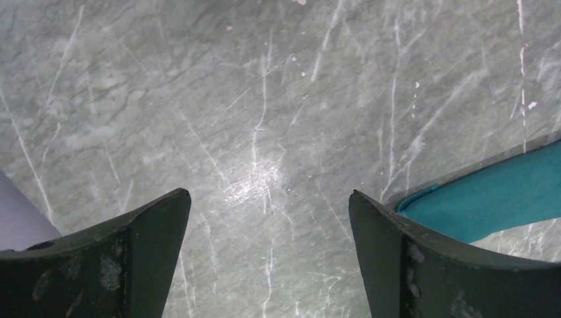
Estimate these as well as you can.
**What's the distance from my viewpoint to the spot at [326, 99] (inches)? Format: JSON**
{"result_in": 10.7}

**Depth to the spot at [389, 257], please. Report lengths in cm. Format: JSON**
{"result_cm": 9.4}

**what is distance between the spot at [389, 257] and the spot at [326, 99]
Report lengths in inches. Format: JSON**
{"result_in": 7.8}

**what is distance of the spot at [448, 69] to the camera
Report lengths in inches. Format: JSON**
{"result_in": 10.6}

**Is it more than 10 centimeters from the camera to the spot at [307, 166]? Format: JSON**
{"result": true}

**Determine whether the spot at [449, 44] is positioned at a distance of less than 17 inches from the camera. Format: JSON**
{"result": true}

